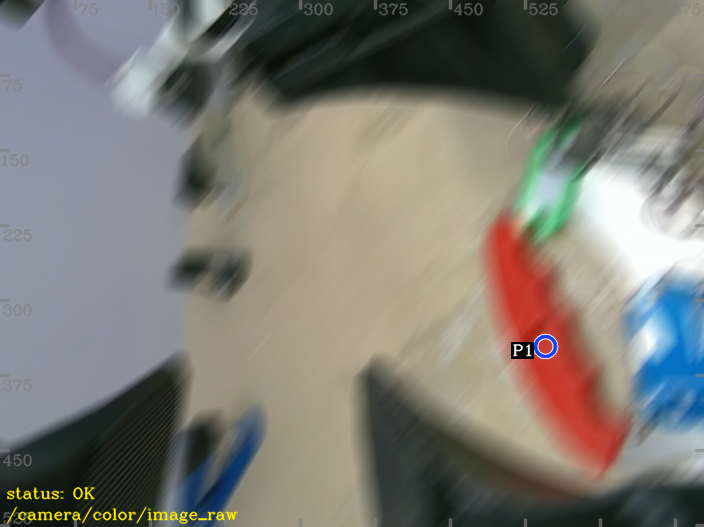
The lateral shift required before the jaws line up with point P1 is 111 mm right.
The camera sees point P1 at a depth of 214 mm.
